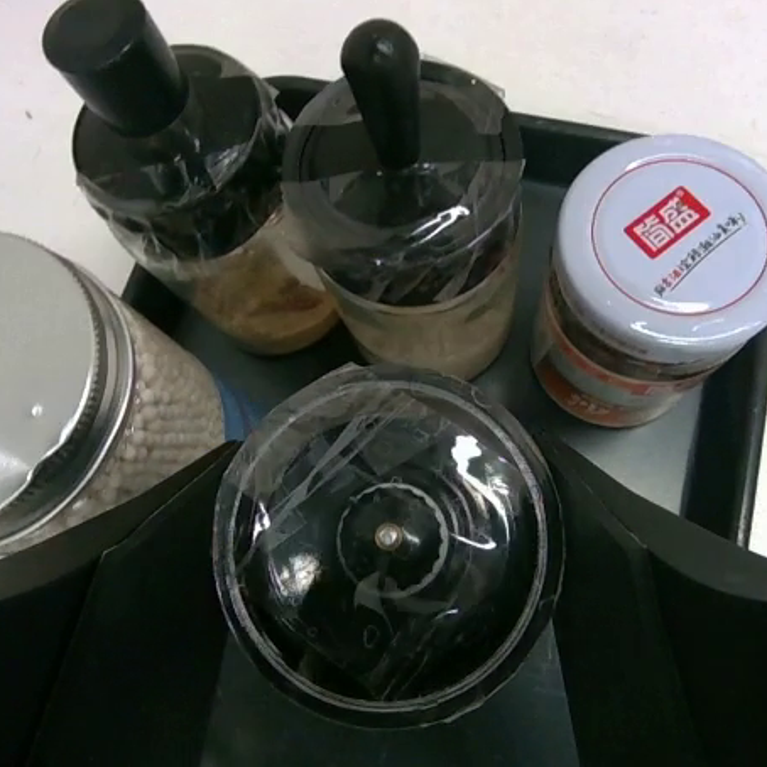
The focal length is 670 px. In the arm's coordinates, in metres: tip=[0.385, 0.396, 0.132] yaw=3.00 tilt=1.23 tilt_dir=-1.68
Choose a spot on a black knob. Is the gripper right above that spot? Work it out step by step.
Black knob: at (103, 44)
Going straight down, the gripper lands at: (391, 453)
Gap right in the picture ~ -0.056 m
Gap up in the picture ~ 0.082 m
Picture right, in the arm's axes = (cos(yaw), sin(yaw)) = (cos(3.00), sin(3.00)) = (-0.990, 0.141)
Picture up, in the arm's axes = (-sin(yaw), cos(yaw)) = (-0.141, -0.990)
Move = gap right * picture right + gap up * picture up = -0.056 * (-0.990, 0.141) + 0.082 * (-0.141, -0.990) = (0.044, -0.089) m
New position = tip + move = (0.385, 0.396) + (0.044, -0.089) = (0.429, 0.307) m
Length of the move = sqrt(0.044**2 + (-0.089)**2) = 0.099 m
Lined up (within 0.02 m)? 0.099 >= 0.02, so no
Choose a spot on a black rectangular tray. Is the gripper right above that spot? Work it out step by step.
Black rectangular tray: at (690, 462)
Going straight down, the gripper lands at: (391, 453)
Gap right in the picture ~ 0.095 m
Gap up in the picture ~ 0.018 m
Picture right, in the arm's axes = (cos(yaw), sin(yaw)) = (cos(3.00), sin(3.00)) = (-0.990, 0.141)
Picture up, in the arm's axes = (-sin(yaw), cos(yaw)) = (-0.141, -0.990)
Move = gap right * picture right + gap up * picture up = 0.095 * (-0.990, 0.141) + 0.018 * (-0.141, -0.990) = (-0.097, -0.004) m
New position = tip + move = (0.385, 0.396) + (-0.097, -0.004) = (0.288, 0.392) m
Length of the move = sqrt((-0.097)**2 + (-0.004)**2) = 0.097 m
Lined up (within 0.02 m)? 0.097 >= 0.02, so no
